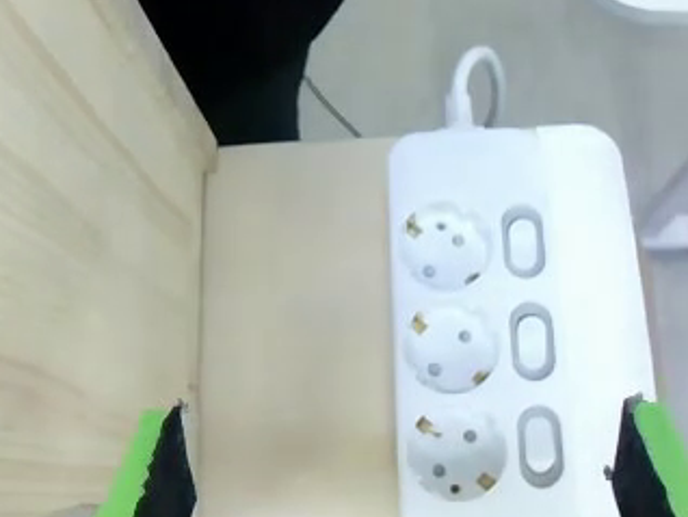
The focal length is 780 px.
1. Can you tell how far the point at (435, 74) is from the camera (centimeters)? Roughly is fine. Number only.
147
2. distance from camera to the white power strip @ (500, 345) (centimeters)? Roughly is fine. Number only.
30
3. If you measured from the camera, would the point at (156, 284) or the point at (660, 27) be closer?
point at (156, 284)
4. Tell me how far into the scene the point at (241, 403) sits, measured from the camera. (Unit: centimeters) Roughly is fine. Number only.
34
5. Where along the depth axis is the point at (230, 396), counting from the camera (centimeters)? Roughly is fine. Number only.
35
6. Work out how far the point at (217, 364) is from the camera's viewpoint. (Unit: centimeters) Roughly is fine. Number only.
35
